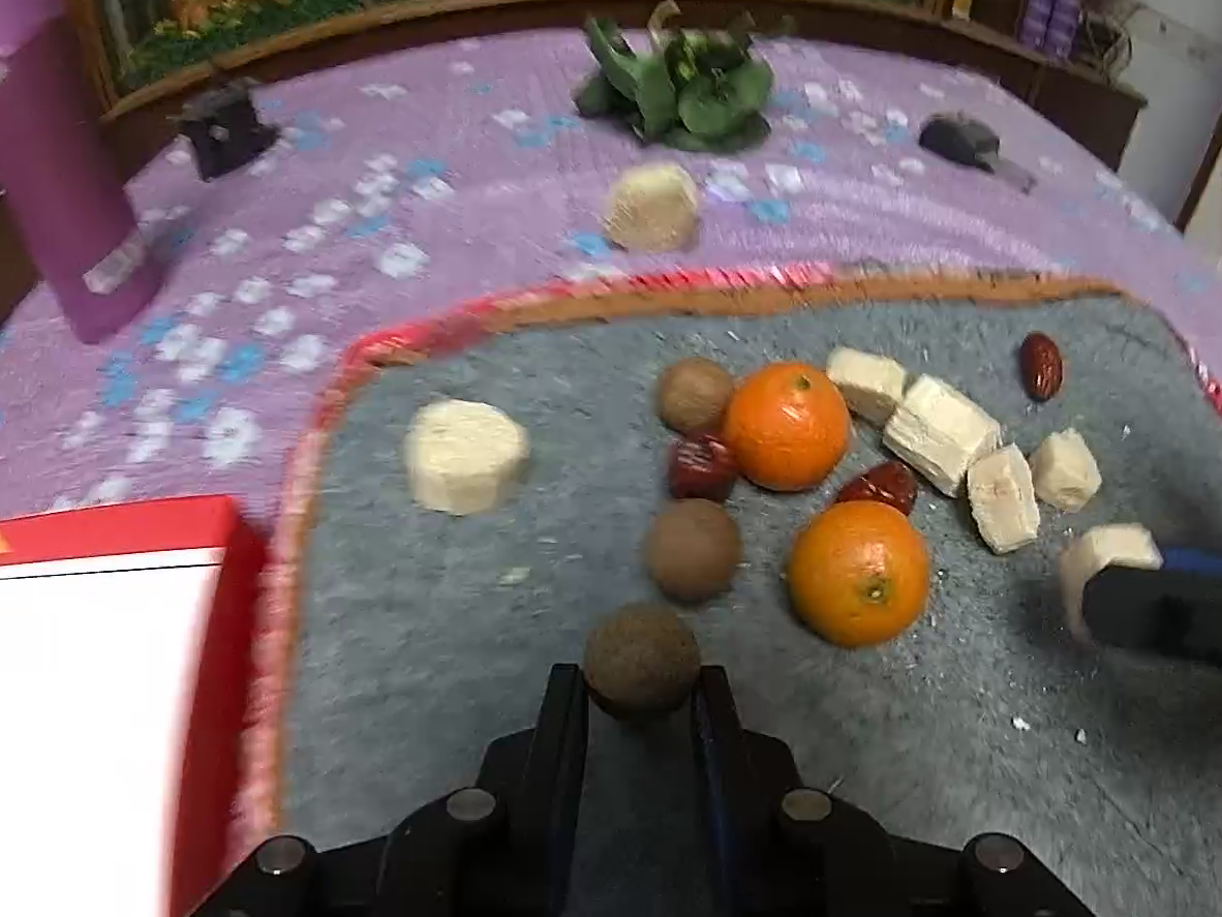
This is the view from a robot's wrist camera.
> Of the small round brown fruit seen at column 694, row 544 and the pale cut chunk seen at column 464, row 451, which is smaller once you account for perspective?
The small round brown fruit.
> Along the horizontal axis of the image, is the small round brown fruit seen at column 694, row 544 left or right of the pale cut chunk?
Right.
